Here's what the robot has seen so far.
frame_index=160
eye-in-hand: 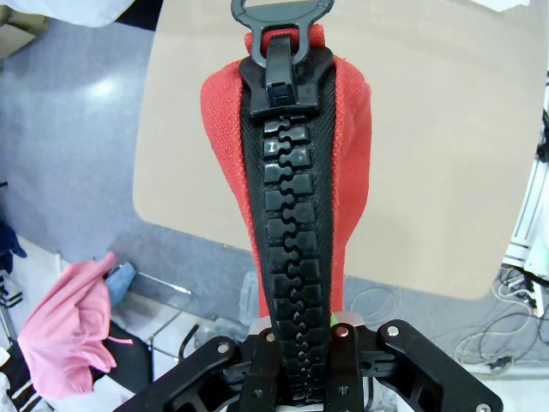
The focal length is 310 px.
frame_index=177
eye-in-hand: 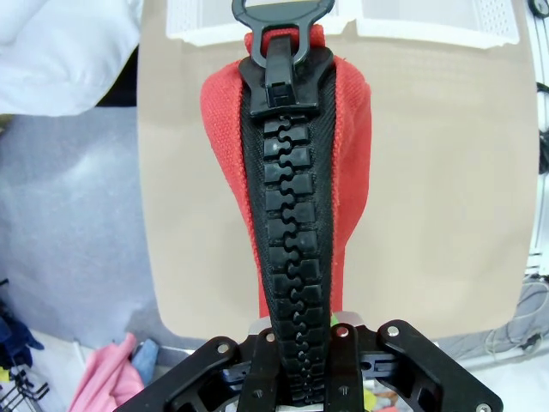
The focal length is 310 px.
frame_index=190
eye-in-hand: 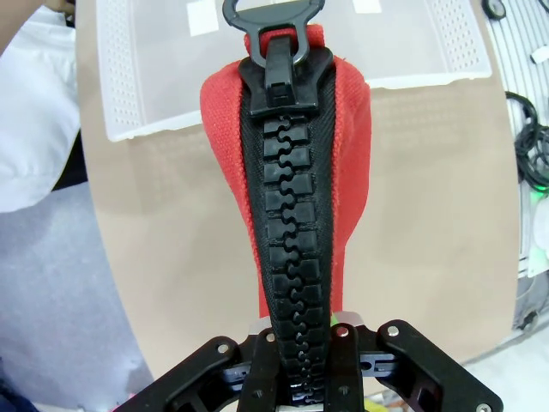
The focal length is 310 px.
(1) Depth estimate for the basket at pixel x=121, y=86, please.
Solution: about 300 mm
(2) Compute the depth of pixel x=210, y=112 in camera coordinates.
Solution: about 101 mm
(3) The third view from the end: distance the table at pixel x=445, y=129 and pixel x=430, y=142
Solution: about 30 mm
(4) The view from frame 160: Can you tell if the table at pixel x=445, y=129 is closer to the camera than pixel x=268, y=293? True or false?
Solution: false
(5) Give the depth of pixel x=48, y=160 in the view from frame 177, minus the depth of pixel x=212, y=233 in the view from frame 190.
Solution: 1056 mm
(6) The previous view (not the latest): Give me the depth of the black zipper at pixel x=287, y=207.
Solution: about 79 mm
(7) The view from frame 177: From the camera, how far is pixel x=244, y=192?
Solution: about 92 mm
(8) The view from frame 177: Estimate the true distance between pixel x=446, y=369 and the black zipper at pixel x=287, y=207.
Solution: about 72 mm
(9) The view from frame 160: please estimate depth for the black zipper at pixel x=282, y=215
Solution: about 81 mm
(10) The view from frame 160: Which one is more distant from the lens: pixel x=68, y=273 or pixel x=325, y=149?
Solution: pixel x=68, y=273
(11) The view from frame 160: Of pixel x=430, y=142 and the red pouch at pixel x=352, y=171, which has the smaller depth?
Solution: the red pouch at pixel x=352, y=171
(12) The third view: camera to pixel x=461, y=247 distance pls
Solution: about 381 mm
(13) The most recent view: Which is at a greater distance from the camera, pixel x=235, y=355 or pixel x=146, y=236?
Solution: pixel x=146, y=236
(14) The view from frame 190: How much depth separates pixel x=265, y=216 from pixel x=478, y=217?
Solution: about 294 mm
